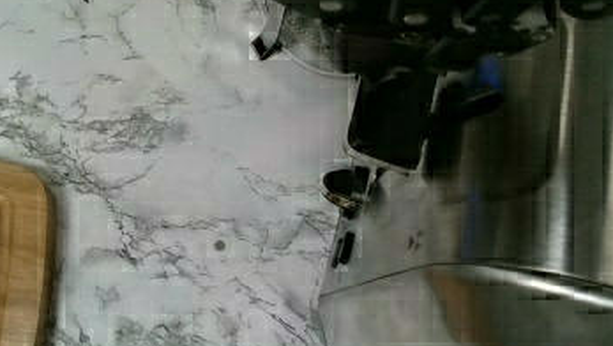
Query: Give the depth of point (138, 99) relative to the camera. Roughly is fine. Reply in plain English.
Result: I'd estimate 33 cm.
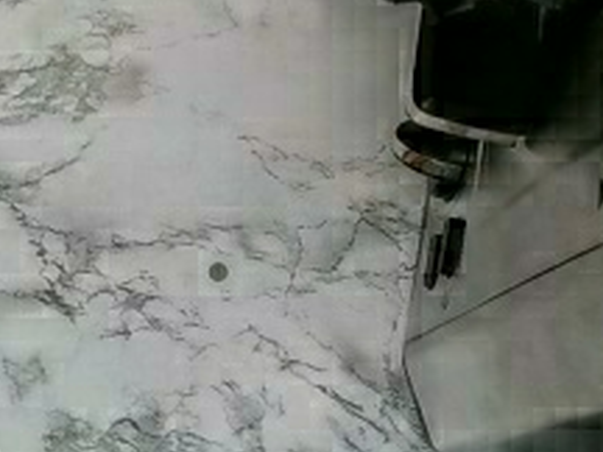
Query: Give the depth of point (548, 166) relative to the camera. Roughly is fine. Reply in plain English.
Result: I'd estimate 17 cm.
